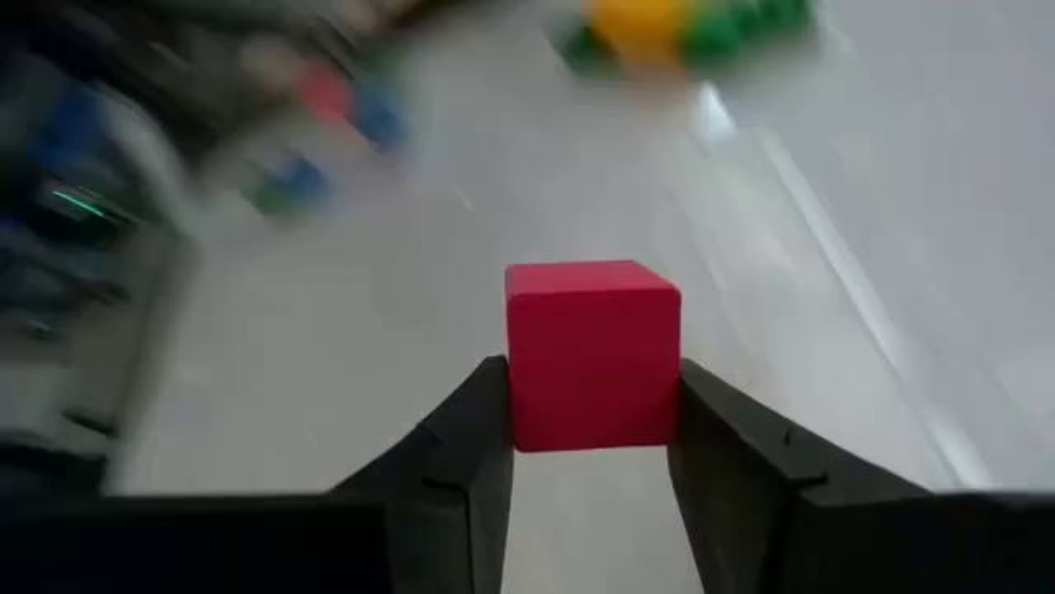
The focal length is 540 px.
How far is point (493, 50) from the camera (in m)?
0.435
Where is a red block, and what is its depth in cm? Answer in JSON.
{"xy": [590, 311], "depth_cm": 9.2}
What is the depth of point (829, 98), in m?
0.262
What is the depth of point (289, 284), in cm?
41.3
